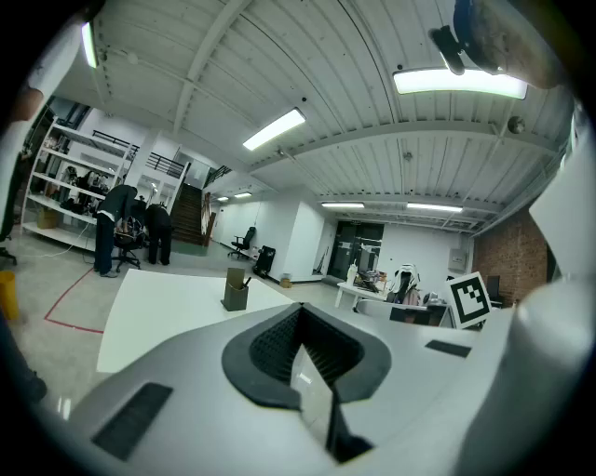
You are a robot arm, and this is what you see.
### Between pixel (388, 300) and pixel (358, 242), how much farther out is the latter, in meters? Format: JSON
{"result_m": 3.47}

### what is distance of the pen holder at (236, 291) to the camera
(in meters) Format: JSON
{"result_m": 0.51}

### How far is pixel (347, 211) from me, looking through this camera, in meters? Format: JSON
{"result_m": 4.85}

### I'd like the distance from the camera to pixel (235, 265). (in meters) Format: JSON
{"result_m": 3.73}

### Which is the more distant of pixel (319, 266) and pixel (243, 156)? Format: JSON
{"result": "pixel (319, 266)"}

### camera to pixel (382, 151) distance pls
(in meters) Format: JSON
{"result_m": 1.91}

